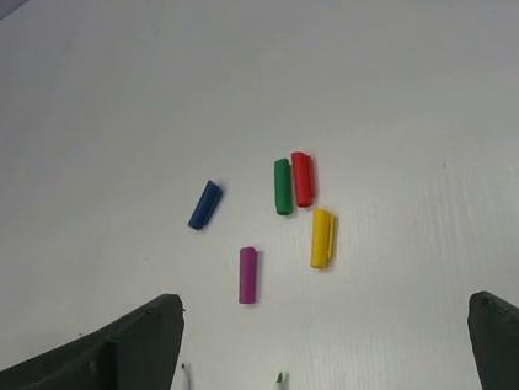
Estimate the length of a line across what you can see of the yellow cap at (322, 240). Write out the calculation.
Real size ≈ 4.1 cm
Endpoints: (320, 268), (325, 209)
Size in the image = √((325 - 320)² + (268 - 209)²) = 59 px
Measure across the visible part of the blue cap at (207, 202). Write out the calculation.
Real size ≈ 4.0 cm
Endpoints: (194, 229), (216, 185)
Size in the image = √((216 - 194)² + (229 - 185)²) = 49 px
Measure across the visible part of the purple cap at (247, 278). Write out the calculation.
Real size ≈ 4.2 cm
Endpoints: (247, 246), (247, 303)
Size in the image = 303 - 246 = 57 px
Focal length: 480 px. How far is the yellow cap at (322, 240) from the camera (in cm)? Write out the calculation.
Distance from the camera = focal length · real size / size in the image = 480 · 4.1 / 59 = 33.4 cm
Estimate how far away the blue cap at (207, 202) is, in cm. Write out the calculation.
Distance from the camera = focal length · real size / size in the image = 480 · 4.0 / 49 = 39.2 cm
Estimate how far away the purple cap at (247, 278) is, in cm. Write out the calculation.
Distance from the camera = focal length · real size / size in the image = 480 · 4.2 / 57 = 35.4 cm
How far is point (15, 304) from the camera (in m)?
0.517
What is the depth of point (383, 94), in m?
0.341
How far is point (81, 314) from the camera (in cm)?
45.6
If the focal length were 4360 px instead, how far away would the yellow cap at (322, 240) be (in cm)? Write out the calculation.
Distance from the camera = focal length · real size / size in the image = 4360 · 4.1 / 59 = 303.0 cm
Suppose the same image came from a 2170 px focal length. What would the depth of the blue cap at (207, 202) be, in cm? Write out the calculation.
Distance from the camera = focal length · real size / size in the image = 2170 · 4.0 / 49 = 177.1 cm
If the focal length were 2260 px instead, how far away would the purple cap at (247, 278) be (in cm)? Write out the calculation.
Distance from the camera = focal length · real size / size in the image = 2260 · 4.2 / 57 = 166.5 cm
